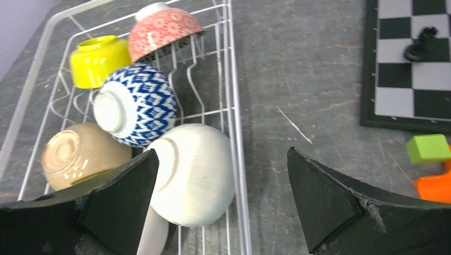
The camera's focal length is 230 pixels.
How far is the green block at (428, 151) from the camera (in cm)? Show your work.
Actual size ≈ 2.8 cm
Opposite edges: (427, 135), (429, 162)
Size in pixels = √((429 - 427)² + (162 - 135)²) = 27 px
Distance = focal length × actual size / size in pixels = 230 × 2.8 / 27 = 23.9 cm
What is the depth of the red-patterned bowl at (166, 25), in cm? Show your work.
Actual size ≈ 8.9 cm
Opposite edges: (128, 44), (190, 13)
Size in pixels = √((190 - 128)² + (44 - 13)²) = 69 px
Distance = focal length × actual size / size in pixels = 230 × 8.9 / 69 = 29.7 cm
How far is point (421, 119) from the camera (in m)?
0.243
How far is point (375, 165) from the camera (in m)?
0.258
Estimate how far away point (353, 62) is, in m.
0.312
